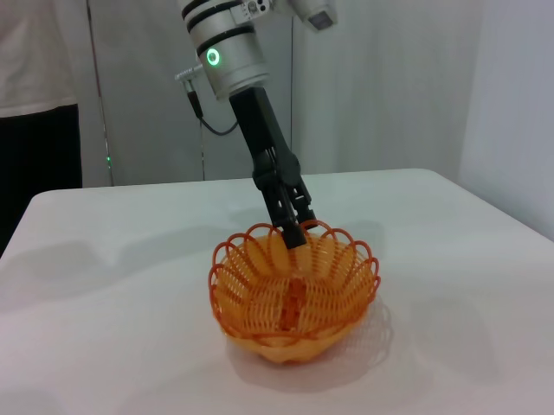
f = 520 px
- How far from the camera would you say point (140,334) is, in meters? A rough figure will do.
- 0.44 meters
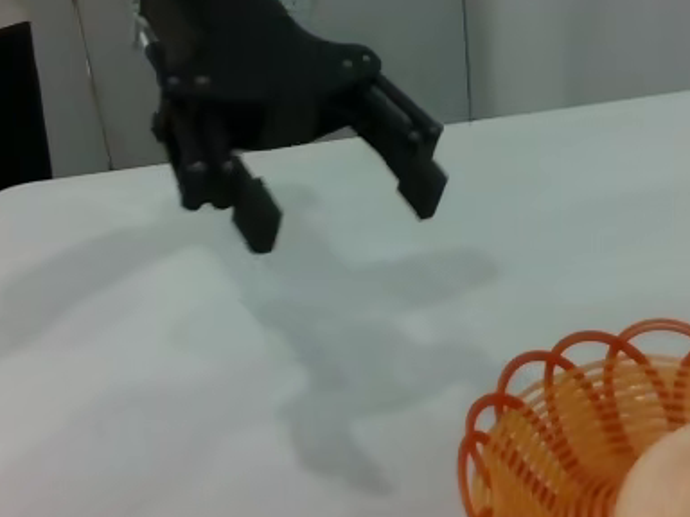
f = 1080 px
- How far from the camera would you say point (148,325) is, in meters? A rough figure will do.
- 0.55 meters
